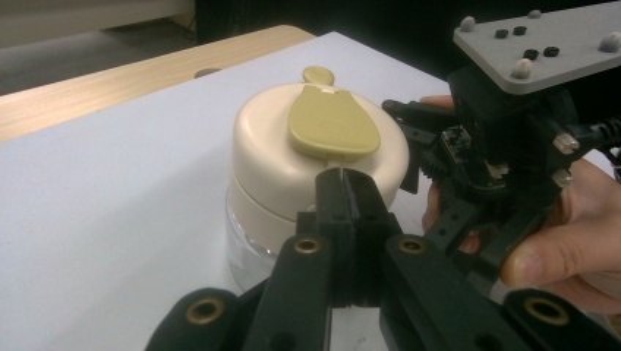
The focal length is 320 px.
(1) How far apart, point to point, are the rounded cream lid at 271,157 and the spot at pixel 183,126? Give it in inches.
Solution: approximately 9.1 inches
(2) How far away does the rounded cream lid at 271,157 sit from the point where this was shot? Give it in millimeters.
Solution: approximately 100 millimeters
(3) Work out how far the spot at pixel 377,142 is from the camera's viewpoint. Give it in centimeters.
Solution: approximately 10.4 centimeters
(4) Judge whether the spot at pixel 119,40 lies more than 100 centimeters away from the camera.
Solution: yes
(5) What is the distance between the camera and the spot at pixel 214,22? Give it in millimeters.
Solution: approximately 1429 millimeters
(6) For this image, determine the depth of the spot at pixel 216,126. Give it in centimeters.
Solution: approximately 30.9 centimeters
